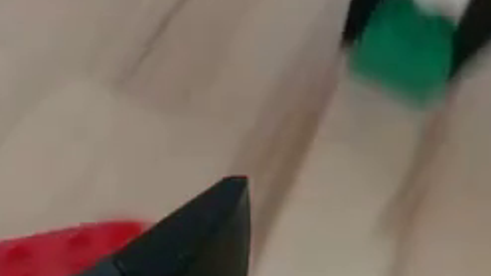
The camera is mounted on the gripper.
(1) In the horizontal range covered by the red block near column 32, row 263 and the green block near column 404, row 48, is the green block near column 404, row 48 at the left or right end?
Solution: right
(2) If a robot misplaced the green block near column 404, row 48 onto the red block near column 32, row 263's location, which direction in the image fixes it, right or left?
Solution: right
